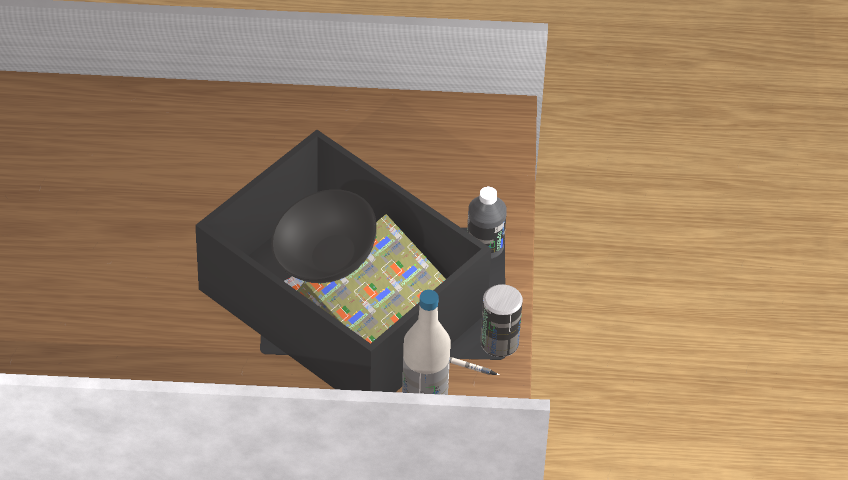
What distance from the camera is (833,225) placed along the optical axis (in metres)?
6.024

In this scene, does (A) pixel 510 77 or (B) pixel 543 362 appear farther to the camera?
(B) pixel 543 362

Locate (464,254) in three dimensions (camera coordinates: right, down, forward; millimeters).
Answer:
(69, 25, 4907)

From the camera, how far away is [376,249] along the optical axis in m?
4.936

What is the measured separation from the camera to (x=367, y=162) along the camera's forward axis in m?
5.209

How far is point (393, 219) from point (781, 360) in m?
1.132

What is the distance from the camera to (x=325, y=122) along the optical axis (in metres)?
5.270

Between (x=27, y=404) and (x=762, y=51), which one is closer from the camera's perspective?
(x=27, y=404)

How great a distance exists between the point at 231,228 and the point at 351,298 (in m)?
0.249

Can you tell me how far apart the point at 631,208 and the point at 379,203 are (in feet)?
3.795

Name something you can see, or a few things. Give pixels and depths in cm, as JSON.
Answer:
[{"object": "bottle", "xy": [488, 220], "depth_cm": 499.3}, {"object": "box", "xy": [378, 284], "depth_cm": 491.1}]

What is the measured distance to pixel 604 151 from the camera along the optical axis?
20.156ft

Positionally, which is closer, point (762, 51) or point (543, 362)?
point (543, 362)

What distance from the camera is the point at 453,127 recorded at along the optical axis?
207.50 inches

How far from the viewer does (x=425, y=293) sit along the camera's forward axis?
462.3 cm

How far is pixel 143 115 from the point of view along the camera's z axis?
5270 mm

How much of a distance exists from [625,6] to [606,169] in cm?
49.2

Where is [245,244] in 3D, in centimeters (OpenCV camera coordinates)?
(-31.0, 0.8, 502.4)
